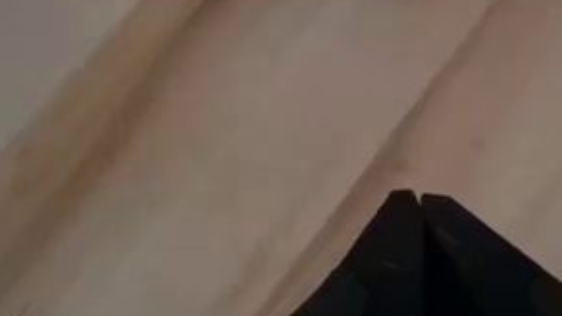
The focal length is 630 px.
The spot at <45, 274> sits 0.197 m from the camera.
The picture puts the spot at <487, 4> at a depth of 0.223 m.
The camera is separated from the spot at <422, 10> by 0.216 m.
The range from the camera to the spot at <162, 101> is 0.199 m.
